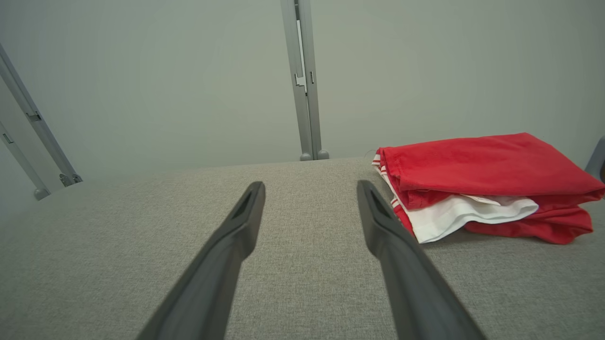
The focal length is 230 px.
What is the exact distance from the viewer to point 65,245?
11.95 inches

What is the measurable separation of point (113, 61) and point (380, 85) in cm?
70.1

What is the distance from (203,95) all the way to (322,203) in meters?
0.49

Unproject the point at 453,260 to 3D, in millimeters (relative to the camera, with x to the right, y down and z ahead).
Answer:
(149, 92, 226)

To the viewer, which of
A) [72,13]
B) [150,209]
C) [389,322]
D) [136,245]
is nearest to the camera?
[389,322]

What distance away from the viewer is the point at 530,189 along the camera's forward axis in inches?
8.90

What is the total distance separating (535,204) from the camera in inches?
8.67

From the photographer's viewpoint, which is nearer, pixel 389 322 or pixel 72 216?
pixel 389 322

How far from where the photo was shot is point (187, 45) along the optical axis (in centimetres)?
56.2

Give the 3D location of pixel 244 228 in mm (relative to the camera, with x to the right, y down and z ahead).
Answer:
(-21, 22, 82)

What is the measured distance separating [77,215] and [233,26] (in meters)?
0.49

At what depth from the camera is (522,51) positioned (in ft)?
1.54

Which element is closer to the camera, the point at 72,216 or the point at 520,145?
the point at 520,145

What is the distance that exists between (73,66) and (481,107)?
1.08 meters

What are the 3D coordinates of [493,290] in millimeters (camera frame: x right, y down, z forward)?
(168, 108, 197)

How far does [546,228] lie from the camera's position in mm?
234

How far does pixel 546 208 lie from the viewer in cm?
23.1

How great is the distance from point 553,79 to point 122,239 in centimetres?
85.6

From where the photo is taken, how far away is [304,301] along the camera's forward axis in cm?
20.6

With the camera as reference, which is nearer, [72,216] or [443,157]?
[443,157]

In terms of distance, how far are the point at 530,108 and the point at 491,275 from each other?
521mm

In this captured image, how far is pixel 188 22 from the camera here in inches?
21.07

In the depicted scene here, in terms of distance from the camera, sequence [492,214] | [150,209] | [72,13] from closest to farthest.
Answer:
[492,214] → [150,209] → [72,13]
